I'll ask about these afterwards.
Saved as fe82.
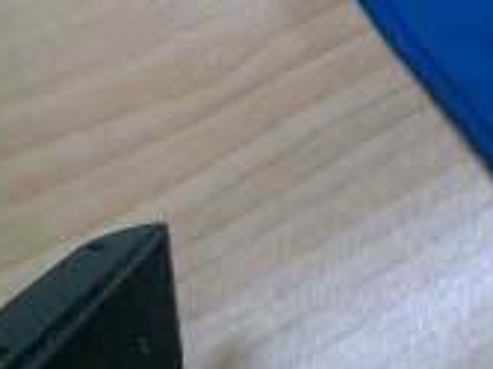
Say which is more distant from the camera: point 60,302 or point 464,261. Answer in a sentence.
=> Comparing how far point 60,302 and point 464,261 are from the camera, the farther is point 464,261.
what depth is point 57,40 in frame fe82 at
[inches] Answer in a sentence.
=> The camera is separated from point 57,40 in frame fe82 by 6.6 inches.
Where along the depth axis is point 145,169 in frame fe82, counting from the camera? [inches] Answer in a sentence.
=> The camera is separated from point 145,169 in frame fe82 by 5.6 inches.
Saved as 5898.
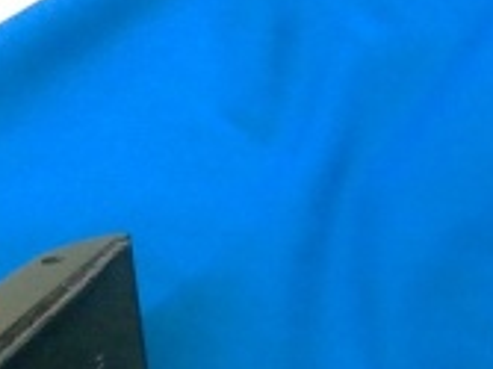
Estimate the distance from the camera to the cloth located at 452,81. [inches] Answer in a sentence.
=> The distance from the camera to the cloth located at 452,81 comes out to 4.2 inches.
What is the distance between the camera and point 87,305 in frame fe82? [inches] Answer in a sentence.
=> Seen from the camera, point 87,305 in frame fe82 lies at a depth of 3.0 inches.
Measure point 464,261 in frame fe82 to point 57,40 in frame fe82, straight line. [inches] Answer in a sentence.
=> The Euclidean distance from point 464,261 in frame fe82 to point 57,40 in frame fe82 measures 4.3 inches.
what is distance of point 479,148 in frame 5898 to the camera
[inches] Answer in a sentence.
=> Point 479,148 in frame 5898 appears at a camera distance of 3.9 inches.
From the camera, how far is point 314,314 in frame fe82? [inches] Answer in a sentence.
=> From the look of it, point 314,314 in frame fe82 is 4.6 inches from the camera.
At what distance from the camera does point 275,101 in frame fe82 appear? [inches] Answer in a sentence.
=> Seen from the camera, point 275,101 in frame fe82 lies at a depth of 5.7 inches.
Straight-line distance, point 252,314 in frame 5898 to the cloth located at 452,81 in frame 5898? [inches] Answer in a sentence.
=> Measured point to point, point 252,314 in frame 5898 and the cloth located at 452,81 in frame 5898 are 2.0 inches apart.
